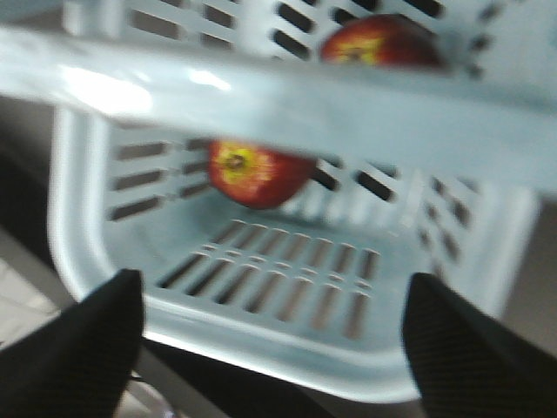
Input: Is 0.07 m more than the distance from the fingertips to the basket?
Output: no
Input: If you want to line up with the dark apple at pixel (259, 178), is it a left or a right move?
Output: Should be left.
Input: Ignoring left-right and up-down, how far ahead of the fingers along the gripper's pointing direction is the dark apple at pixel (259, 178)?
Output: About 0.139 m.
